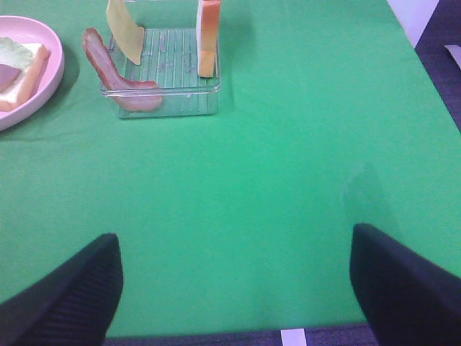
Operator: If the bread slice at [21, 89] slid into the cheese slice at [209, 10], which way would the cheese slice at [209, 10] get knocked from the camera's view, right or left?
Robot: Right.
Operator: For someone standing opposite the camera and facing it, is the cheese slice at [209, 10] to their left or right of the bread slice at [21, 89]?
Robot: Left.
